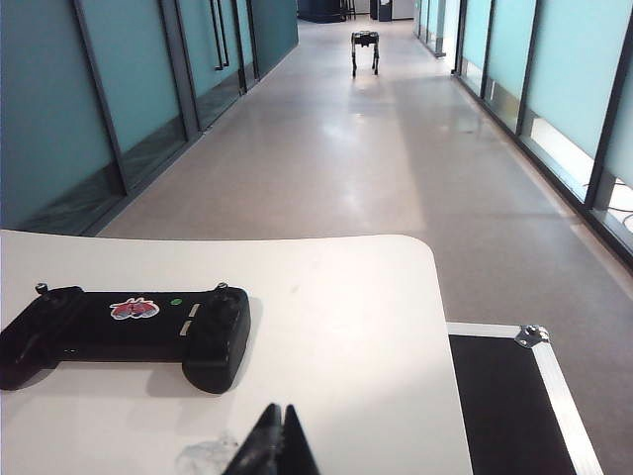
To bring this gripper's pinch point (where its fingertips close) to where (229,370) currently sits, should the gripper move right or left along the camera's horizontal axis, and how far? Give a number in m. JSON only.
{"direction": "left", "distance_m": 0.069}

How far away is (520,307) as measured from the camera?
62.17 inches

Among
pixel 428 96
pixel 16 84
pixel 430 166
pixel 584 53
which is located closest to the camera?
pixel 16 84

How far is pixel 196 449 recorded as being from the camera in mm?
342

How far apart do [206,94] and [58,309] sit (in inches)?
141.99

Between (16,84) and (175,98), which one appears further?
(175,98)

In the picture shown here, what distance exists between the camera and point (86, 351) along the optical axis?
1.349 feet

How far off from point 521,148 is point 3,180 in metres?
2.81

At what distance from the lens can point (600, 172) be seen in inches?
79.05

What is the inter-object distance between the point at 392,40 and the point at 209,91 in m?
4.13

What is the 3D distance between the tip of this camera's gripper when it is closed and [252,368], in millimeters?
331

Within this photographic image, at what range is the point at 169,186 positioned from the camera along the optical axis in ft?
8.87

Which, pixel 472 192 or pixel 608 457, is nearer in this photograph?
pixel 608 457

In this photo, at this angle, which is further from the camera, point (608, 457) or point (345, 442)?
point (608, 457)

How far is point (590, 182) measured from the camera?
2079 millimetres

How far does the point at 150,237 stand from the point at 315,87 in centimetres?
337.1

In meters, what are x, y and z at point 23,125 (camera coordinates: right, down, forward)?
(-1.152, -0.427, 1.738)

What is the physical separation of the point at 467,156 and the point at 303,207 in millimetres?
1233

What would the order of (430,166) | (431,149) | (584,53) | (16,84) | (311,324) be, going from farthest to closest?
(431,149), (430,166), (584,53), (16,84), (311,324)

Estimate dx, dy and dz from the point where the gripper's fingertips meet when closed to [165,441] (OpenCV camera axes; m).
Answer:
(-0.112, 0.122, 0.254)

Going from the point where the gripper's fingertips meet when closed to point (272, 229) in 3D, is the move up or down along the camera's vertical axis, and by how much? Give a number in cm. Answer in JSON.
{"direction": "up", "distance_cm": 7.1}

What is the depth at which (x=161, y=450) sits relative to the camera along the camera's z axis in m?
0.34

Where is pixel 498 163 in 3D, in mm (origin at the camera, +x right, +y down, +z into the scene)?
(1086, -445, 2776)

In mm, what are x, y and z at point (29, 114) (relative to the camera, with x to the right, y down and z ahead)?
(-1147, -477, 1766)

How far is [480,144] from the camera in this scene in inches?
122.32

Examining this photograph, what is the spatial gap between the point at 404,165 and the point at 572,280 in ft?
4.43

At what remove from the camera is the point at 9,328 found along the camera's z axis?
0.41 metres
